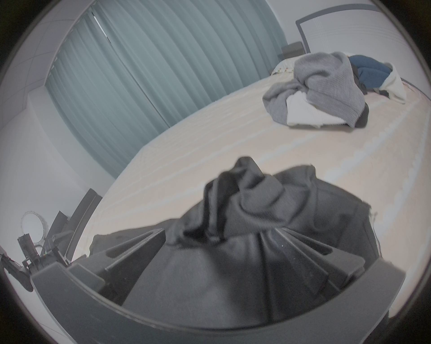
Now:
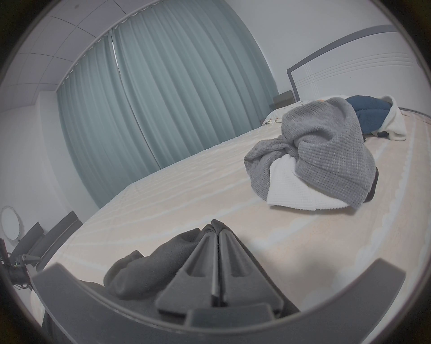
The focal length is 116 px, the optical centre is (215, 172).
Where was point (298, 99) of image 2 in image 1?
[308, 51]
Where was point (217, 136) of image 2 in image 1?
[224, 88]
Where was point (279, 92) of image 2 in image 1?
[288, 42]
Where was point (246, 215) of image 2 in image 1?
[271, 134]
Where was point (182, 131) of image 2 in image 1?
[188, 87]
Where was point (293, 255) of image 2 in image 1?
[311, 150]
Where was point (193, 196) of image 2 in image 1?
[220, 132]
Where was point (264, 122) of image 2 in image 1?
[274, 72]
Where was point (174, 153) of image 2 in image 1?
[181, 110]
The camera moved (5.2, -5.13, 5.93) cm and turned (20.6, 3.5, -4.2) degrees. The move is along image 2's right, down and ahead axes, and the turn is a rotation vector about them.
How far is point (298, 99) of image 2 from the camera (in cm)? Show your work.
Same point in image 1: (308, 51)
Lens distortion: too large to triangulate
Depth ~ 87.5 cm
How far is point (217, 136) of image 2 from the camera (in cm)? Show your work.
Same point in image 1: (224, 88)
Lens distortion: too large to triangulate
Depth ~ 126.8 cm
